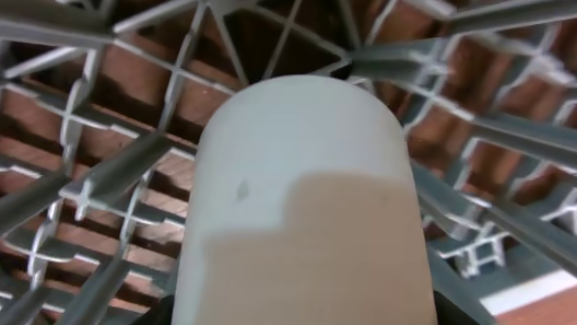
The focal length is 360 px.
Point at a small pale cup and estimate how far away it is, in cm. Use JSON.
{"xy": [299, 208], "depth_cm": 7.3}
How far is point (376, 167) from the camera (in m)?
0.082
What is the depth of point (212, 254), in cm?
7.5
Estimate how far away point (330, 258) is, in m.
0.069
